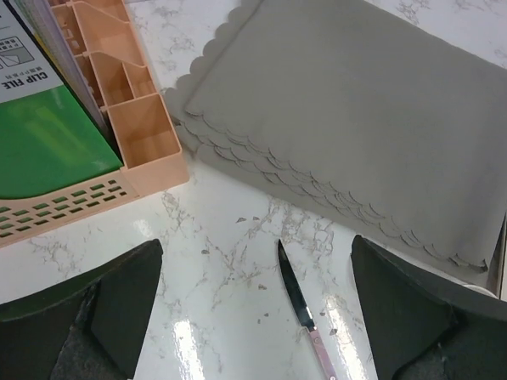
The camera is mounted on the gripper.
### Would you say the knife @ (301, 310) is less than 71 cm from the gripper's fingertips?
Yes

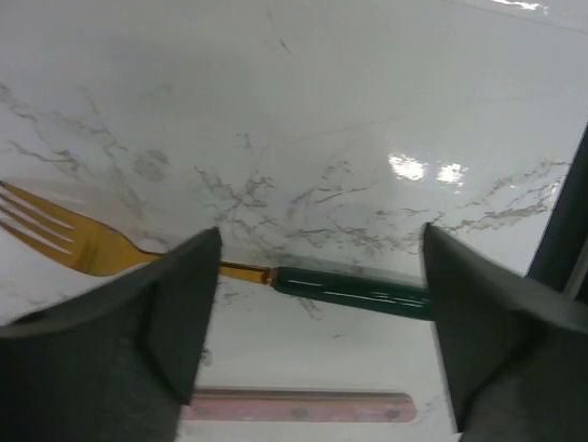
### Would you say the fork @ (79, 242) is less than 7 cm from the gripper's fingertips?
No

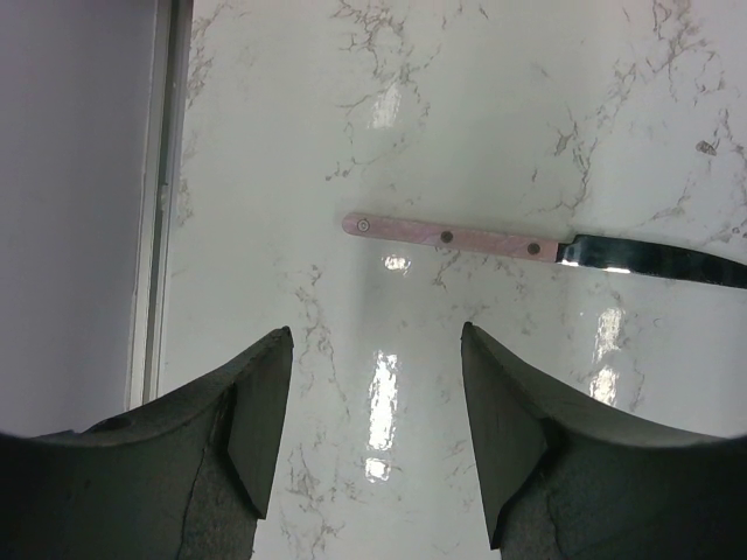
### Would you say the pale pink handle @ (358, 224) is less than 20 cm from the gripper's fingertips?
Yes

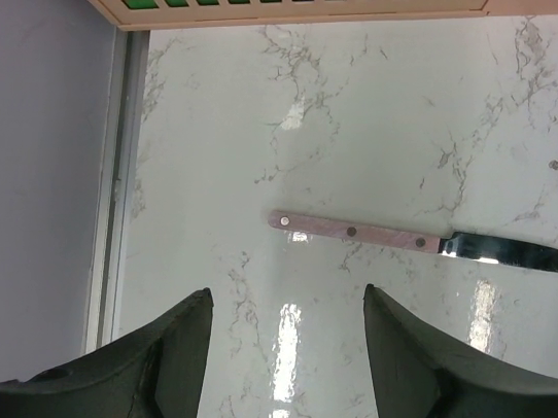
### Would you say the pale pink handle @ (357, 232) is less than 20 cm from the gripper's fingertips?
Yes

